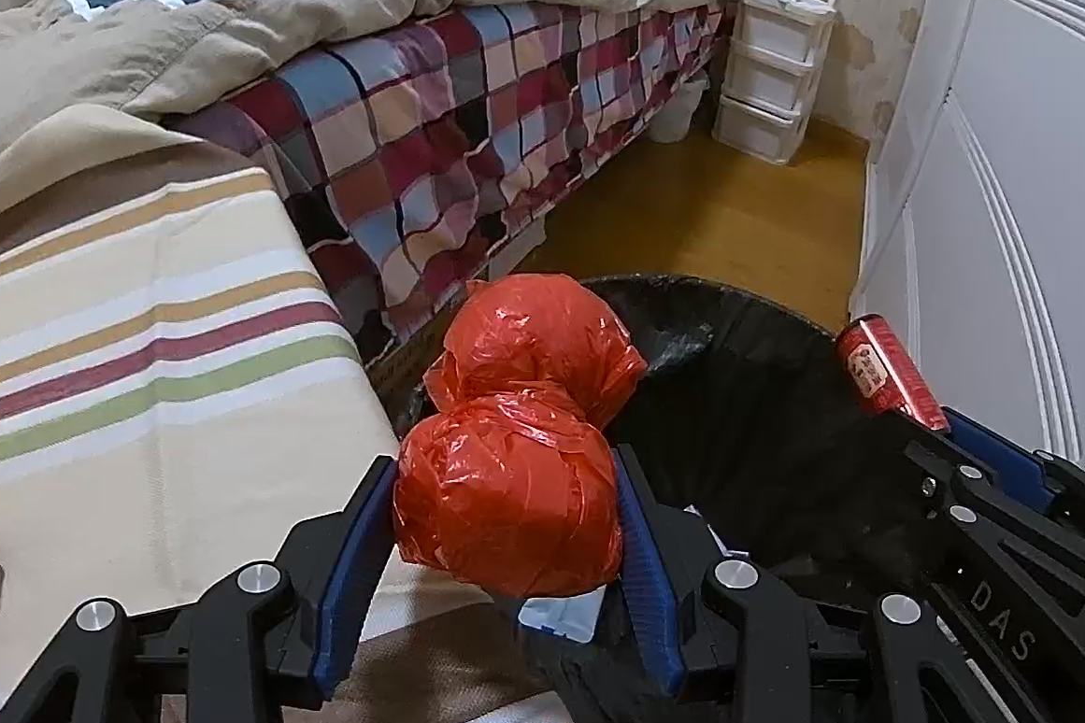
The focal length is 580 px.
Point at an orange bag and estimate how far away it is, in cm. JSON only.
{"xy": [506, 497], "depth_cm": 9.3}
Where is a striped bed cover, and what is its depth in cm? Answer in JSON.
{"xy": [128, 370], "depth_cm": 17.6}
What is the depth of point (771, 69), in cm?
143.1
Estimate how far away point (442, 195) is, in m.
0.652
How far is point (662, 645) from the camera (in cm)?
6.8
